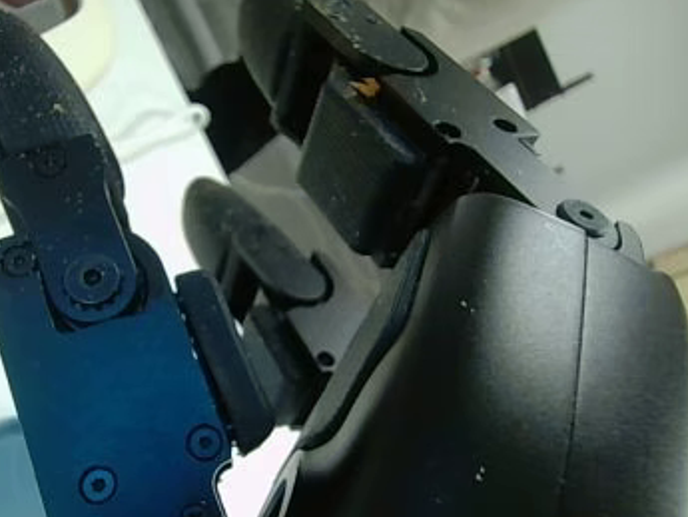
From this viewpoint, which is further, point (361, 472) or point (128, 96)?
point (128, 96)

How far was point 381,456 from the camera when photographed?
0.189 ft

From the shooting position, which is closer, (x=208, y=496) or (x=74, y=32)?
(x=208, y=496)

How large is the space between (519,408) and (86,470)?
4.8cm

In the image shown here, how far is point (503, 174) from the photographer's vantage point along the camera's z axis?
0.295 ft

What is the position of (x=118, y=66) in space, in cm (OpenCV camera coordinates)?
(-18.8, -15.9, 50.4)

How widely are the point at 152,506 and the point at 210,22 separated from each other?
9.154ft

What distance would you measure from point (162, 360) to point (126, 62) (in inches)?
19.96

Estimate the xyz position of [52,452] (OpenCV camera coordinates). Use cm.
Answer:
(-3.4, 2.2, 6.5)

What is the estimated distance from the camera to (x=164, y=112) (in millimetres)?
533

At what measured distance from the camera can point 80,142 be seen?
80mm

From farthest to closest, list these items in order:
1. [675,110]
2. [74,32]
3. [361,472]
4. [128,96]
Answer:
[675,110] > [128,96] > [74,32] > [361,472]

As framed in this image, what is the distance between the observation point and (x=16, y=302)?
70 mm

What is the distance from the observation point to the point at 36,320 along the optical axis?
0.070 m

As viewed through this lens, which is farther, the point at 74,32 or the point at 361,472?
the point at 74,32

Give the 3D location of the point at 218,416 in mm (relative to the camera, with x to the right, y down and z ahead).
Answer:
(-15, 19, 71)

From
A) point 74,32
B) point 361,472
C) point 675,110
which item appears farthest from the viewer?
point 675,110

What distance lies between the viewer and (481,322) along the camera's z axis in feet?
0.212

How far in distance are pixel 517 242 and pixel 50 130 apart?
0.205ft

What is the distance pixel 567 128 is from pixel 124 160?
3.373 meters

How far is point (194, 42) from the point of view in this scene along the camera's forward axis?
2.535m

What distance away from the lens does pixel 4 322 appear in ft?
0.225
